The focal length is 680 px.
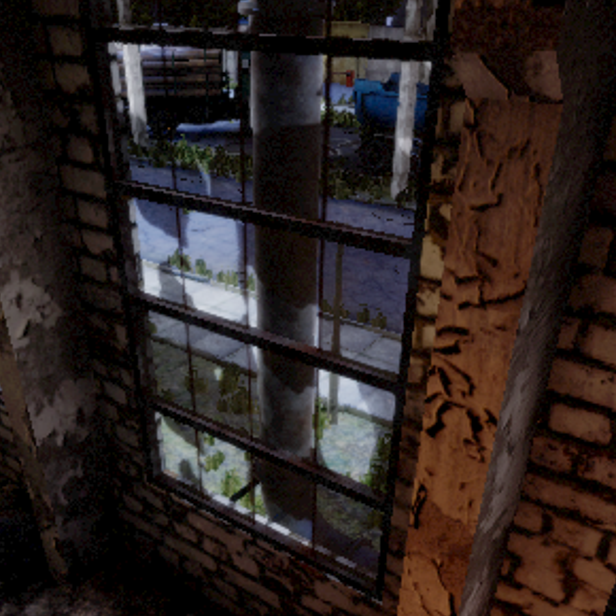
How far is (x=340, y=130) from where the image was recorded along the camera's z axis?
3742 centimetres

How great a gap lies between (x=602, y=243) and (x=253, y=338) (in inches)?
105

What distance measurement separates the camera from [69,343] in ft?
21.6

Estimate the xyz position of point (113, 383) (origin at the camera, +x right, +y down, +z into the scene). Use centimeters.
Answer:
(-196, 79, 674)

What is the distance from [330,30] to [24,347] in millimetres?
52696

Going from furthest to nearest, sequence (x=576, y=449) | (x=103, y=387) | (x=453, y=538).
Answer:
1. (x=103, y=387)
2. (x=576, y=449)
3. (x=453, y=538)

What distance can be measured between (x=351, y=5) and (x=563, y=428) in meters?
64.8

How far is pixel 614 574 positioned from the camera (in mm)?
4140

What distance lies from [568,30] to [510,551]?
10.7ft

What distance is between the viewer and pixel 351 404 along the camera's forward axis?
475 inches

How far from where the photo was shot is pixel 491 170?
3.09 m

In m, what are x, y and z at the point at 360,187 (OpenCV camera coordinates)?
(1.82, -4.04, 26.03)

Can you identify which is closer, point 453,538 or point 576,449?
point 453,538

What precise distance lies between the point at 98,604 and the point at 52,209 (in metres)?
4.22

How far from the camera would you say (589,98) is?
3.12 metres

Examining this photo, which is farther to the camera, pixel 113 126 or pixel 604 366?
pixel 113 126

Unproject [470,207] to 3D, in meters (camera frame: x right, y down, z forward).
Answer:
(0.71, -0.41, 3.19)

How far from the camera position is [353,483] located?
17.6 feet

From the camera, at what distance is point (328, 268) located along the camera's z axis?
1853cm

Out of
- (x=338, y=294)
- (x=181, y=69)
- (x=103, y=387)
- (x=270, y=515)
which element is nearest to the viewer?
(x=103, y=387)

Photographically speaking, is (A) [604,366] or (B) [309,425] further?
(B) [309,425]

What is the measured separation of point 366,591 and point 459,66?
4.29 meters

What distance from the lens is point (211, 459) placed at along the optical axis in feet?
33.1
